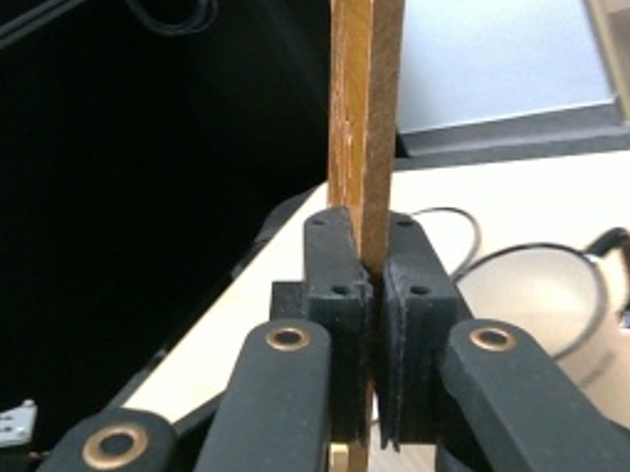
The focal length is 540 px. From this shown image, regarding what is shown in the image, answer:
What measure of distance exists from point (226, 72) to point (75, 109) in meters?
0.473

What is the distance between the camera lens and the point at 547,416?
5.8 cm

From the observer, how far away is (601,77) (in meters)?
1.479

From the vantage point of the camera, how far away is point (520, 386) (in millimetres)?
63

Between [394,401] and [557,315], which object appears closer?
[394,401]

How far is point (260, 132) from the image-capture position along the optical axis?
1696mm

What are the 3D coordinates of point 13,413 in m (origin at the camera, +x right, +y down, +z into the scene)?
(-0.228, 0.135, 0.407)

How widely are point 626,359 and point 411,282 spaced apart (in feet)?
0.760

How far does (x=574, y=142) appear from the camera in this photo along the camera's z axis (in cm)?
156.2

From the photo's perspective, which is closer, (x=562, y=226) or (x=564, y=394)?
(x=564, y=394)

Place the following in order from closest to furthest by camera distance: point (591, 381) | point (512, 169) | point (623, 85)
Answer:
point (591, 381), point (512, 169), point (623, 85)

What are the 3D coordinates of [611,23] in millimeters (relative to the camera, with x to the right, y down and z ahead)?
(788, -565, 1405)

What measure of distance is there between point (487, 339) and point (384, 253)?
0.023 meters

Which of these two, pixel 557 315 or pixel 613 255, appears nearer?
pixel 557 315

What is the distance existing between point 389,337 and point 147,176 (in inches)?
57.81

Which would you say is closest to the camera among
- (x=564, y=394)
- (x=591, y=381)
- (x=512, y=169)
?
(x=564, y=394)

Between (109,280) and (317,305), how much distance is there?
4.727 ft

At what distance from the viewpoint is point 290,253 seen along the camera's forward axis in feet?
2.104

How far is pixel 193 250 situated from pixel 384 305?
1.553 metres

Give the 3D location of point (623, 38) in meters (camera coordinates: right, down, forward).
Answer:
(0.853, -0.546, 1.462)

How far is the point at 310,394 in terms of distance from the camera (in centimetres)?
6.2

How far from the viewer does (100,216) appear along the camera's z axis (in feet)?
4.516

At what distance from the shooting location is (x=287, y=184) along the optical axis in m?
1.785
